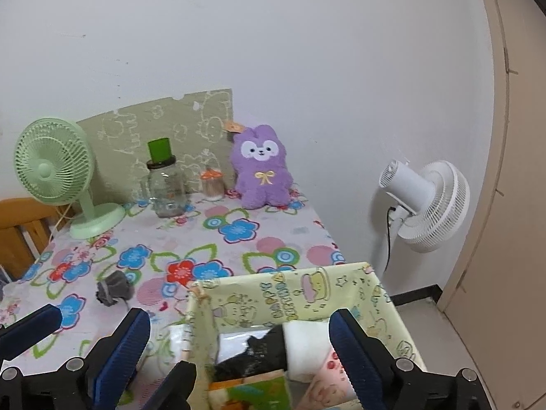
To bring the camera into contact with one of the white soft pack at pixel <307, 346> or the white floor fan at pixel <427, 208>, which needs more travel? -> The white floor fan
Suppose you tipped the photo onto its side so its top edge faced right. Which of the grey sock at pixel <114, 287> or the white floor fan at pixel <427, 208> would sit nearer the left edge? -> The grey sock
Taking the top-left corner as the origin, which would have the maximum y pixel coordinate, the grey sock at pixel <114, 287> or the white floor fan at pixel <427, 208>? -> The grey sock
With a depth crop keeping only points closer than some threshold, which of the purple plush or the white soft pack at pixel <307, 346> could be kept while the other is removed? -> The white soft pack
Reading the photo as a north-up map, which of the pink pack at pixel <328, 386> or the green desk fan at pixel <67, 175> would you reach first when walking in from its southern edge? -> The pink pack
